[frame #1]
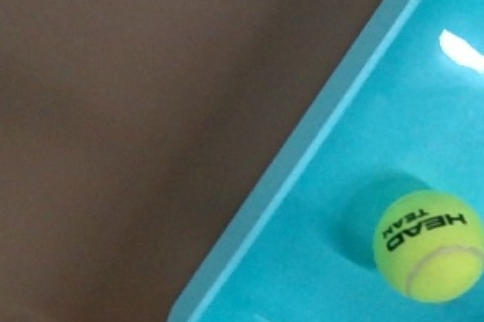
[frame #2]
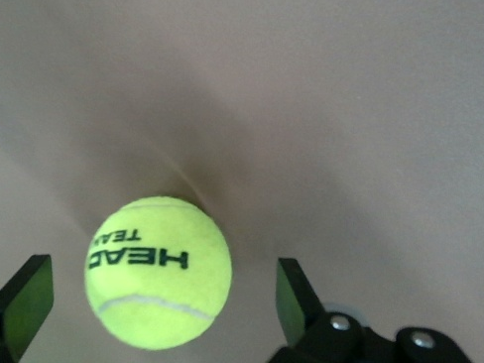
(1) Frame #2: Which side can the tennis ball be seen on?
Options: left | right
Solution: left
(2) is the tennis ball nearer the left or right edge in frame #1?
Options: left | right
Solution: right
